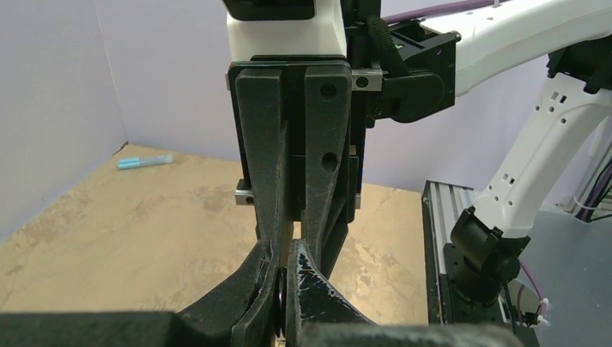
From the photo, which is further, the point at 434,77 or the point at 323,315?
the point at 434,77

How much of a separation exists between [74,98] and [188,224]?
0.359m

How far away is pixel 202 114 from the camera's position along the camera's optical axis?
0.841 m

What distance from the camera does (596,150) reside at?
688mm

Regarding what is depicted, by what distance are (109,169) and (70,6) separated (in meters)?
0.328

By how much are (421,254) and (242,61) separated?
1.804 feet

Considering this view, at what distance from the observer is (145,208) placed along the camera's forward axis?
2.306 ft

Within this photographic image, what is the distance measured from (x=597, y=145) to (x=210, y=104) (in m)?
0.774

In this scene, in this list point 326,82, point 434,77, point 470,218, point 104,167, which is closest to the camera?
point 326,82

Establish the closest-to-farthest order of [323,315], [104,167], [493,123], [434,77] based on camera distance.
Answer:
[323,315], [434,77], [493,123], [104,167]

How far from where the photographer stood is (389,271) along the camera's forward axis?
0.603 m

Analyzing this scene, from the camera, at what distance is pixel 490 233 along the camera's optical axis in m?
0.466

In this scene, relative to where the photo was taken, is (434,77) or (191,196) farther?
(191,196)

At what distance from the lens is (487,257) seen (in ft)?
1.537

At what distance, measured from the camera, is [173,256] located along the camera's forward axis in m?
0.604

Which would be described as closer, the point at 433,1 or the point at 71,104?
the point at 433,1

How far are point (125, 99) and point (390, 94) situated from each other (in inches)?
30.91

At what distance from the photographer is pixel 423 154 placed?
78.9 centimetres

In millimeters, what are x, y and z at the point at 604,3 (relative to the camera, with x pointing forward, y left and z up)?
(307, -245, 139)

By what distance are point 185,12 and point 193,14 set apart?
0.65 inches

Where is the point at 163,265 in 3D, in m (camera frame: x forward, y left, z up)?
(0.586, 0.230, -0.149)

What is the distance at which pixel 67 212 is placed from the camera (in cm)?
68.2

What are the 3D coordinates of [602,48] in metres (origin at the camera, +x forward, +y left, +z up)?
(0.345, -0.276, 0.116)
